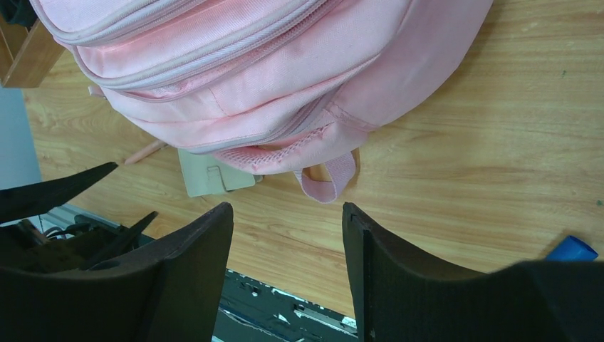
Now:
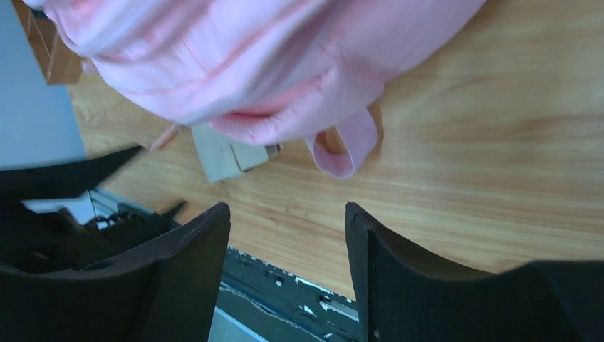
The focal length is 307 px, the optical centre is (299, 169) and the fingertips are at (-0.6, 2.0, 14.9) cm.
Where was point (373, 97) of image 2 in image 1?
[358, 144]
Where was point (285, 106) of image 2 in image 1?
[289, 146]
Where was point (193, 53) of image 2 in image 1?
[218, 101]
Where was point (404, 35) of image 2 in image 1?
[386, 104]
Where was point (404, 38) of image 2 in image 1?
[387, 105]
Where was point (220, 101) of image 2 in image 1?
[236, 139]
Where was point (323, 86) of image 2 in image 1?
[324, 135]
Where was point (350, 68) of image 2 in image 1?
[346, 124]
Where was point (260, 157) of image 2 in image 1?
[248, 180]
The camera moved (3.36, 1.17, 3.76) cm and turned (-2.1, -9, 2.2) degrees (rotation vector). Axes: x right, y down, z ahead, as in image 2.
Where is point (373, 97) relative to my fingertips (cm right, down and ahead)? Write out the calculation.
In image 1: (358, 144)
Lens distortion: small
With the camera's turn undone = (358, 144) rotated by (2.1, 9, -2.2) degrees = (409, 128)
Shift in x = 409 - 373 = 36 px
Pixels from centre = 409 - 299 = 110 px
Depth = (focal length * move right - pixels from centre * move ahead) / shift = (307 * 3.36 - 110 * 3.76) / 36 = (1031.52 - 413.6) / 36 = 617.92 / 36 = 17.2 cm
Right of the camera = (x - centre x) * depth / focal length = (373 - 299) * 17.2 / 307 = 4.1 cm
Down from the camera = (y - centre y) * depth / focal length = (97 - 169) * 17.2 / 307 = -4.0 cm
From the fingertips = (right, down, depth) - fingertips = (4.1, -4.0, 17.2) - (-0.6, 2.0, 14.9) = (4.7, -6.0, 2.3) cm
If I closed now, would that point be between the fingertips? no
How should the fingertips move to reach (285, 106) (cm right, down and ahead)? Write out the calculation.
In image 1: (289, 146)
Lens distortion: small
With the camera's turn undone = (289, 146) rotated by (2.1, 9, -2.2) degrees = (336, 134)
Shift in x = 336 - 285 = 51 px
Pixels from centre = 336 - 299 = 37 px
Depth = (focal length * move right - pixels from centre * move ahead) / shift = (307 * 3.36 - 37 * 3.76) / 51 = (1031.52 - 139.12) / 51 = 892.4 / 51 = 17.5 cm
Right of the camera = (x - centre x) * depth / focal length = (285 - 299) * 17.5 / 307 = -0.8 cm
Down from the camera = (y - centre y) * depth / focal length = (106 - 169) * 17.5 / 307 = -3.6 cm
From the fingertips = (right, down, depth) - fingertips = (-0.8, -3.6, 17.5) - (-0.6, 2.0, 14.9) = (-0.2, -5.6, 2.6) cm
If I closed now, would that point be between the fingertips? no
